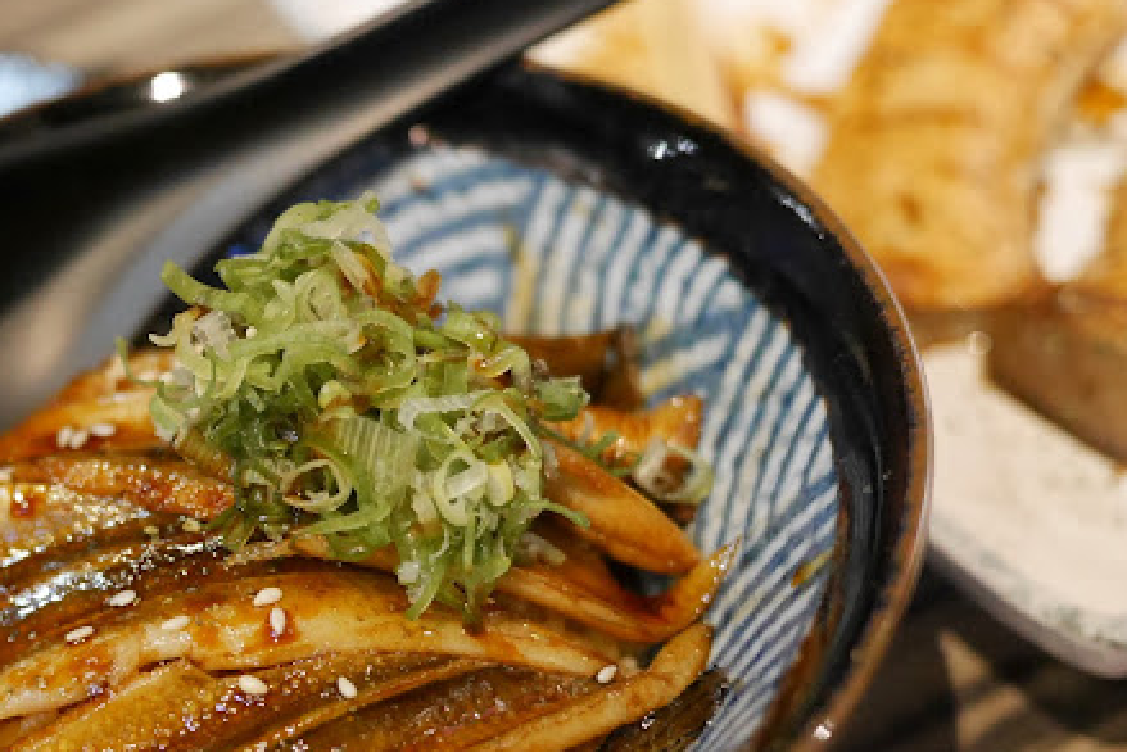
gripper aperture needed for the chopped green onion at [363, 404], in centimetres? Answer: I'd put it at 4.9 cm.
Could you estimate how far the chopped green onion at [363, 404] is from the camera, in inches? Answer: Approximately 8.6 in.
